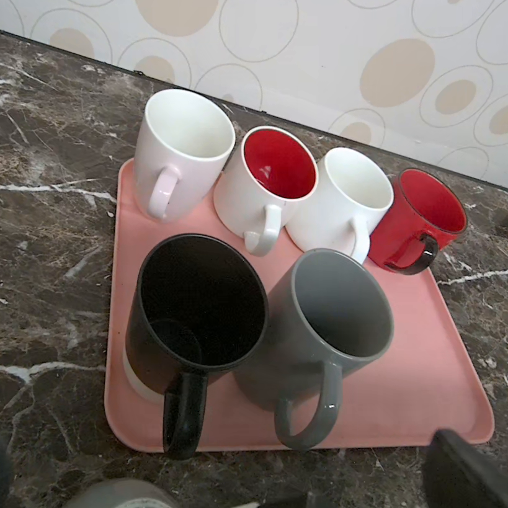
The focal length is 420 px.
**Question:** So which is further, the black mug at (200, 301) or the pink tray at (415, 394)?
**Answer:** the pink tray

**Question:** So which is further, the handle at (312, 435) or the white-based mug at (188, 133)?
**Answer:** the white-based mug

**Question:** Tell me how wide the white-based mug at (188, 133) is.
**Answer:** 7.3 cm

